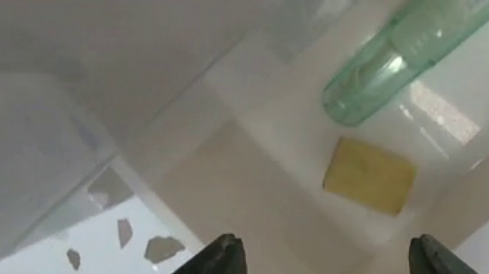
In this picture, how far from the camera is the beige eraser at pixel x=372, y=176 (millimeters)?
241 millimeters or so.
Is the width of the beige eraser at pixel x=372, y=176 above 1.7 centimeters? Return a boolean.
true
